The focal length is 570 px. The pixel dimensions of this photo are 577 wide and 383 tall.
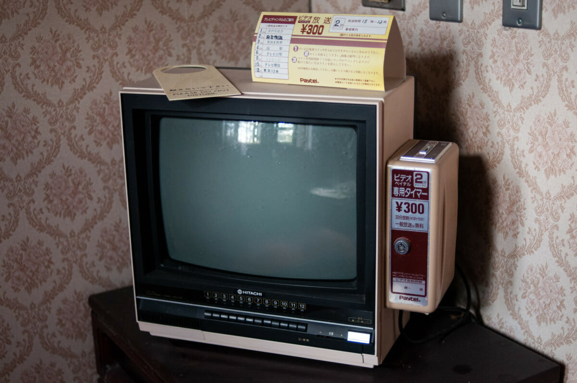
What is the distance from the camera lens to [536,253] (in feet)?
3.85

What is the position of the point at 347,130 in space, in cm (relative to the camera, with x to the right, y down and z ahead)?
(11, -11, 102)

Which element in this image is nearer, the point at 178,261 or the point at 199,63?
the point at 178,261

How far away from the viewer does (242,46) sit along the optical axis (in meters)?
1.56

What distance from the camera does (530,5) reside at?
1.07 m

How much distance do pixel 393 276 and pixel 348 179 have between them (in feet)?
0.65

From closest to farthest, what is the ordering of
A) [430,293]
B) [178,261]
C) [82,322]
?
[430,293] → [178,261] → [82,322]

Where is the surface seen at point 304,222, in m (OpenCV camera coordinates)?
(0.03, 0.06, 1.11)

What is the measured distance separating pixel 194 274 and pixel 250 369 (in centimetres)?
23

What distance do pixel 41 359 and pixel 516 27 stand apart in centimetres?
136

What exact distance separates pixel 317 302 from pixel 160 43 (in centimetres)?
78

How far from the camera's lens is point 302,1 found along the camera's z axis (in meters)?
1.60

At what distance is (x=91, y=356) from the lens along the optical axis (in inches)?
60.9

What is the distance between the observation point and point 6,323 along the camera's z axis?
140 centimetres

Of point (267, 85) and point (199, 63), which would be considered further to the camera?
point (199, 63)

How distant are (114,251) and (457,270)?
878mm

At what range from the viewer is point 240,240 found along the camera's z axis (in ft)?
3.83

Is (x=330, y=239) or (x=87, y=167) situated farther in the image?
(x=87, y=167)

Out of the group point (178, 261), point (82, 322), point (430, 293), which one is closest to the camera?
point (430, 293)

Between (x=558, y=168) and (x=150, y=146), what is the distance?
804 millimetres

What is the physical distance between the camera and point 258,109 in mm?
1045

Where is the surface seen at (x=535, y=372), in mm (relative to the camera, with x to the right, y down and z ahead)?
(483, 353, 1117)

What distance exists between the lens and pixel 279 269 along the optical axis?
1.16m
